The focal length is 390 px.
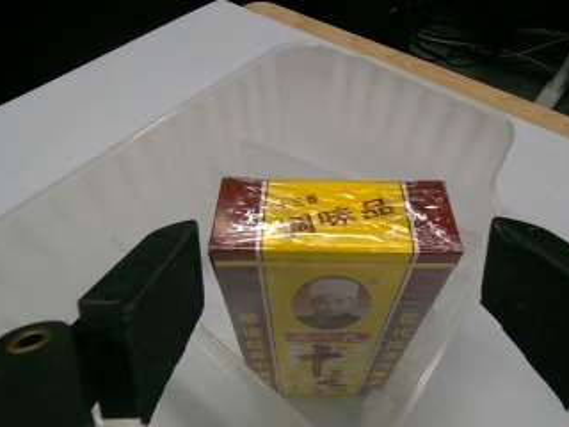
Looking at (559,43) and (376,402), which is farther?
(559,43)

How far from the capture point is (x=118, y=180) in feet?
0.547

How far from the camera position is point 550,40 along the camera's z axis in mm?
1602

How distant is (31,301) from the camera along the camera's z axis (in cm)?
15.7

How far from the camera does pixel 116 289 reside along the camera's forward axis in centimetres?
6.6

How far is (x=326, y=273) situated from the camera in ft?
0.311

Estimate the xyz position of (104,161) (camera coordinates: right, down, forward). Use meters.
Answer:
(-0.071, -0.021, 0.158)

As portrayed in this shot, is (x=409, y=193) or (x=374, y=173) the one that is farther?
(x=374, y=173)

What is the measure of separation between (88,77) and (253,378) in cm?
32.2

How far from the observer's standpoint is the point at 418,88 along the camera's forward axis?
19.0cm

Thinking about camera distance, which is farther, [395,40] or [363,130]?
[395,40]

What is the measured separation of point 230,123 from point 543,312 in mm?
168

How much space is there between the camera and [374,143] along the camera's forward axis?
0.225 metres

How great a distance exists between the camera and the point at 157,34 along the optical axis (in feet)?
1.298

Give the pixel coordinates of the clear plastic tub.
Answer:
[432, 114]

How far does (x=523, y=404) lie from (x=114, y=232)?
210 mm

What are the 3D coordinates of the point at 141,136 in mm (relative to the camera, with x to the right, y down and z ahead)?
(-60, -33, 167)

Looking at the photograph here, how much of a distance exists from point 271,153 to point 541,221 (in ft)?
0.616
